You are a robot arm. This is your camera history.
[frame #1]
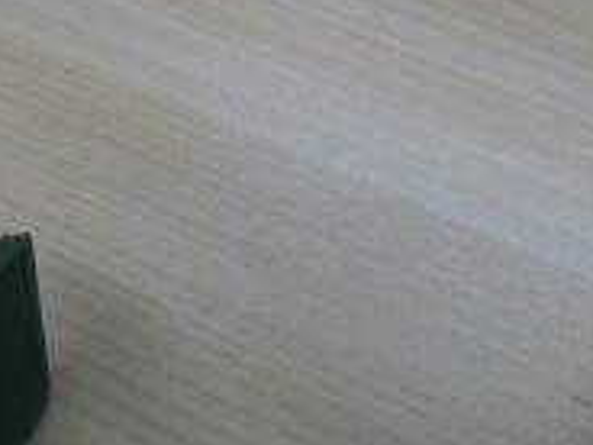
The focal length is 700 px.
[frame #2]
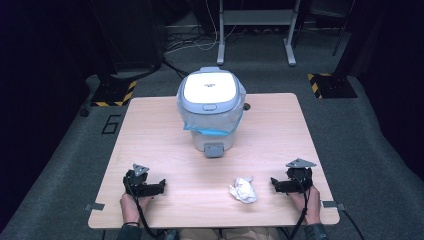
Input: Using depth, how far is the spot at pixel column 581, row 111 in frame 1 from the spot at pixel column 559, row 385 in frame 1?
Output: About 0.048m
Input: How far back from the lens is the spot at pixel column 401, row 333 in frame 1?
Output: About 0.100m
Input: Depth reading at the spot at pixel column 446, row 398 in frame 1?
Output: About 0.096m
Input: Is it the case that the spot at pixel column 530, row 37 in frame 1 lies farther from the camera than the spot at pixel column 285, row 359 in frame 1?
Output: Yes
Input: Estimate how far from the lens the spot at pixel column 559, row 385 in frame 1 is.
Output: About 0.096m
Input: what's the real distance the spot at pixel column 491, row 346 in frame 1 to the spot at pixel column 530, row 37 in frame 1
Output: About 0.059m
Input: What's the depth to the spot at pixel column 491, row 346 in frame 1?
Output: About 0.099m
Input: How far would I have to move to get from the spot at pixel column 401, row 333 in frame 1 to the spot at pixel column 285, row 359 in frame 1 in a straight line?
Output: About 0.017m
